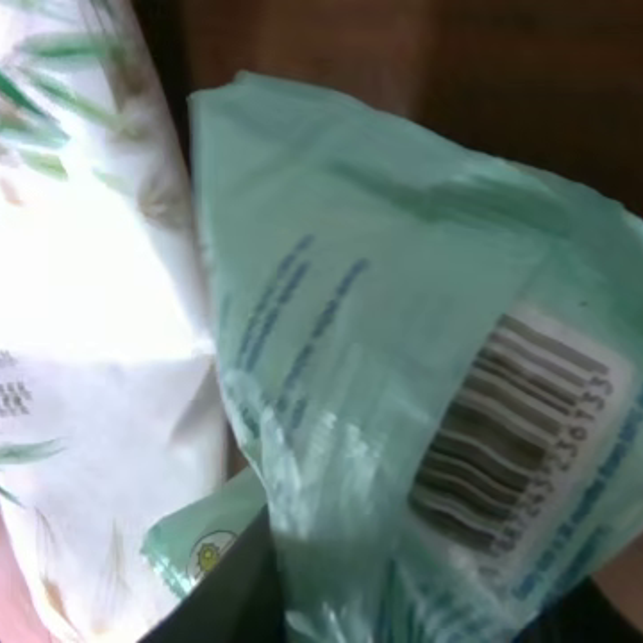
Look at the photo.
The span of the barcode seen at x=527, y=409 along its longest direction is 28 mm.
The estimated depth of the barcode seen at x=527, y=409 from the camera is 63 mm.
The width of the barcode seen at x=527, y=409 is 14 mm.
Relative to the camera, the teal packet seen at x=504, y=363 sits at a depth of 63 mm.
